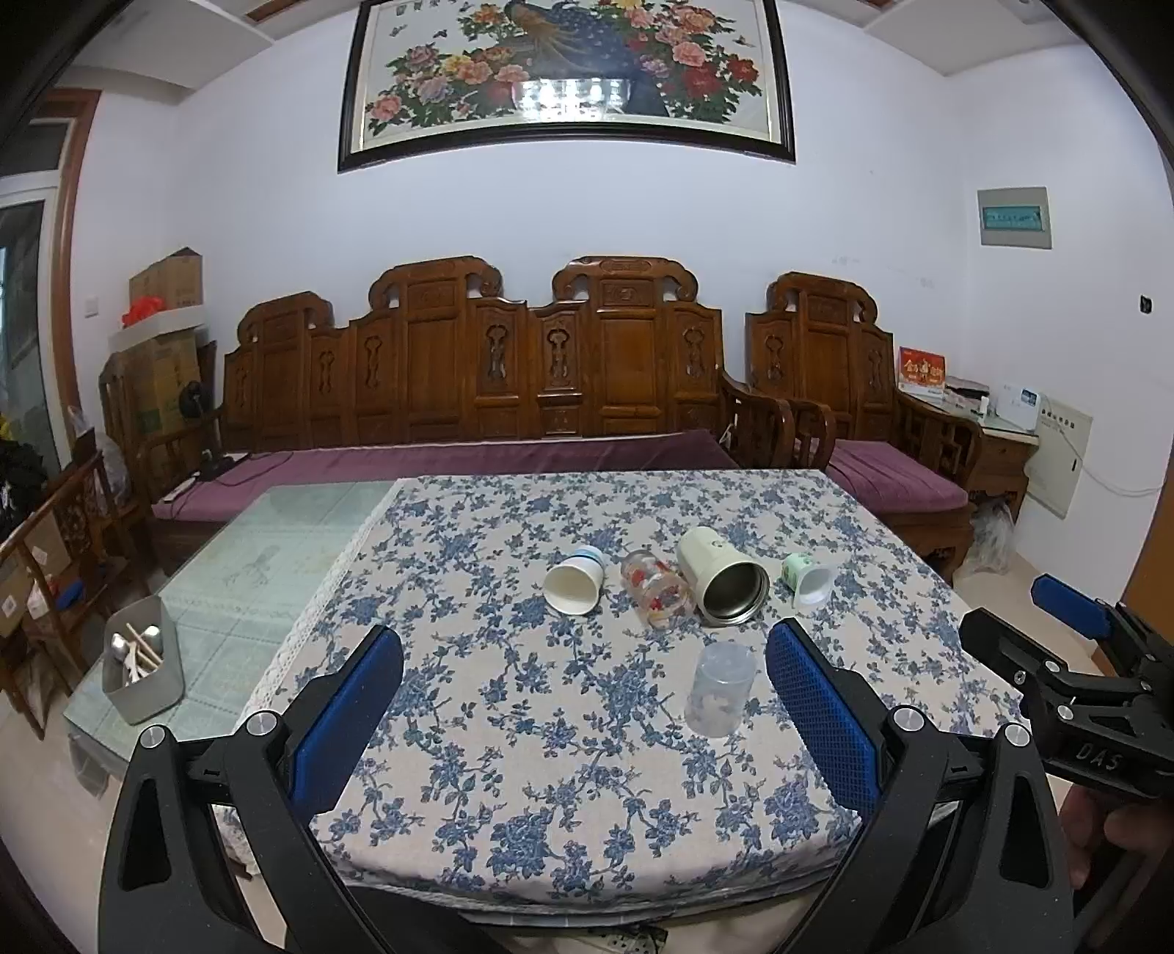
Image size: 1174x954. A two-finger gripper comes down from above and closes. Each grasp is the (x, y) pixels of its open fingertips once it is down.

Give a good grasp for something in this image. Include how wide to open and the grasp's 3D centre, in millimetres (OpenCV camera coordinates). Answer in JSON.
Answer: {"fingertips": [[685, 675], [759, 693]], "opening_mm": 74, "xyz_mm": [127, 173, 382]}

